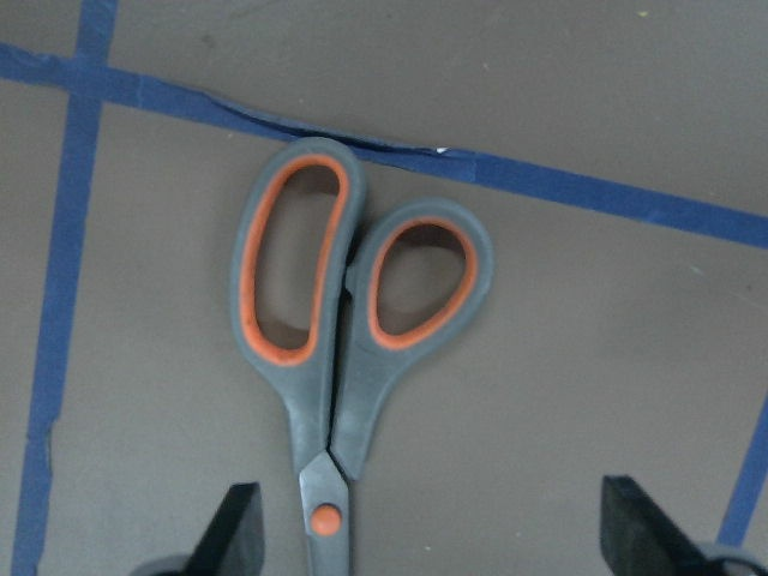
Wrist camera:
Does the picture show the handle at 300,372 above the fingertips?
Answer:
Yes.
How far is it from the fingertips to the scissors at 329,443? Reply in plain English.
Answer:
roughly 3.8 cm
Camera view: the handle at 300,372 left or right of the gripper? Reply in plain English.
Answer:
Left, as far as I can tell.
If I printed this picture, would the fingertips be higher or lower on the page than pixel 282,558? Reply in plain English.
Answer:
The fingertips are higher in the picture.
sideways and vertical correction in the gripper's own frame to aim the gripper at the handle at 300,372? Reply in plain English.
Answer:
The gripper should go 3.9 cm to the left and 3.1 cm up.
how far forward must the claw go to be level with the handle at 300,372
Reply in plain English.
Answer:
Roughly 1.6 cm ahead of the tips.
